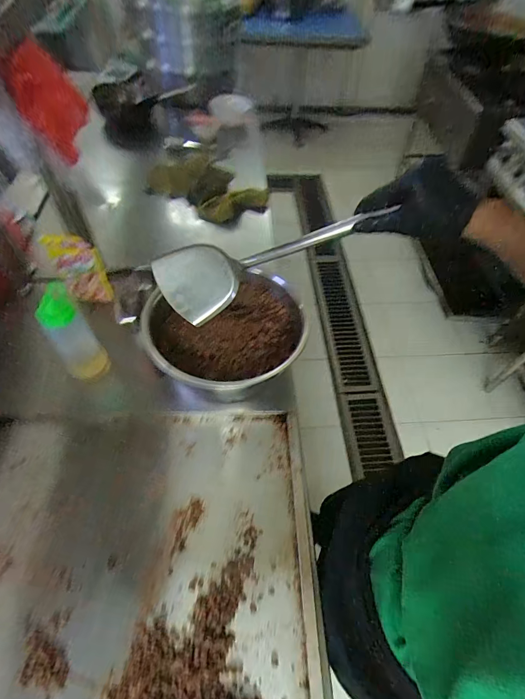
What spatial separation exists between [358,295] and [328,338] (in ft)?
1.340

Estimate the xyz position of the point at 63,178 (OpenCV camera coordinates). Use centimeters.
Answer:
(-40.2, -33.9, 74.9)

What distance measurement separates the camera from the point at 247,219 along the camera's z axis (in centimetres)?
120.9

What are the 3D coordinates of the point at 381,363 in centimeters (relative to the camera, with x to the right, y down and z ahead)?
(74.4, 10.2, 213.4)

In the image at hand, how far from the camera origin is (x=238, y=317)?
76.2 centimetres

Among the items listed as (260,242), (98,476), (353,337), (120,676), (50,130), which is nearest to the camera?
(120,676)

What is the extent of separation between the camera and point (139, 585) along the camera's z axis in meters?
0.535

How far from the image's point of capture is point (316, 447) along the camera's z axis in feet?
5.197

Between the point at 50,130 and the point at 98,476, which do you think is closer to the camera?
the point at 98,476

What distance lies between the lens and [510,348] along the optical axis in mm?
1945

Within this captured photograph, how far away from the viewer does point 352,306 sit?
223.0 cm

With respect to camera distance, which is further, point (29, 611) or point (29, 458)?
point (29, 458)

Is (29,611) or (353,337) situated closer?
(29,611)

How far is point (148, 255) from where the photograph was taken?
1.346 meters

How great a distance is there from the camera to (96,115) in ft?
4.983

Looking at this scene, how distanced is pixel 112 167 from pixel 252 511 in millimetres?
1678

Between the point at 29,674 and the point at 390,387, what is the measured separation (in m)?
2.047

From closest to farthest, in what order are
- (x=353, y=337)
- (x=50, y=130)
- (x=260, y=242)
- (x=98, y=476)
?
1. (x=98, y=476)
2. (x=50, y=130)
3. (x=260, y=242)
4. (x=353, y=337)

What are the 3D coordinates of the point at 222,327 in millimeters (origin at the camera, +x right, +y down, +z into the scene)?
(-83, -40, 736)

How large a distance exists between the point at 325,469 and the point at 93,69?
2.461 m

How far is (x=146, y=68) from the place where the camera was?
6.299 feet

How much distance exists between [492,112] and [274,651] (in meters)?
0.774

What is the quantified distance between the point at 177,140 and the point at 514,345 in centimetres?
199.1
